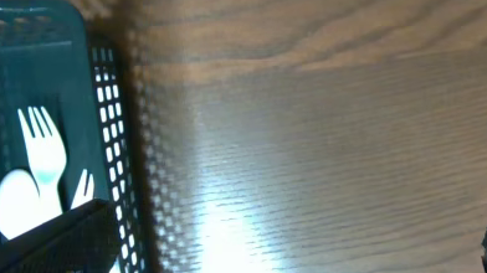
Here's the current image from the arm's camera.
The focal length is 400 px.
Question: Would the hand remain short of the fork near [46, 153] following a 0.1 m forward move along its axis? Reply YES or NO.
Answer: YES

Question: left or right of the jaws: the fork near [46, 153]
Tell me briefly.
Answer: Confirmed: left.

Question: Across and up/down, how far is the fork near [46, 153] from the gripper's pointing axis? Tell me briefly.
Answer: You'd move 0.179 m to the left and 0.088 m down.

